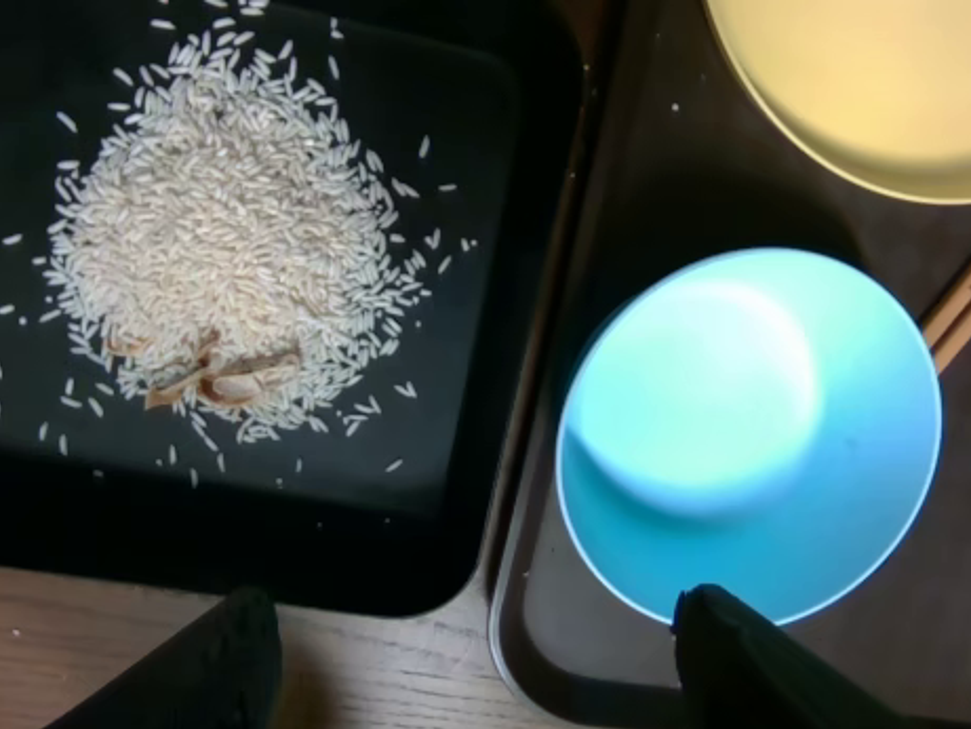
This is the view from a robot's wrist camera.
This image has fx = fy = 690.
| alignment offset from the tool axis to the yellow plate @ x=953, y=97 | 16.5 cm right, 5.7 cm up |
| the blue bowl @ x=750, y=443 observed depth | 25.3 cm |
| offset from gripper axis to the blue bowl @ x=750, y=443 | 10.3 cm right, 6.0 cm down |
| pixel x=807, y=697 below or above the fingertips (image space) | below |
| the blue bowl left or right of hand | right |
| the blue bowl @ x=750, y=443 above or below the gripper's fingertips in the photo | above |
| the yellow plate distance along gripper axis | 18.1 cm |
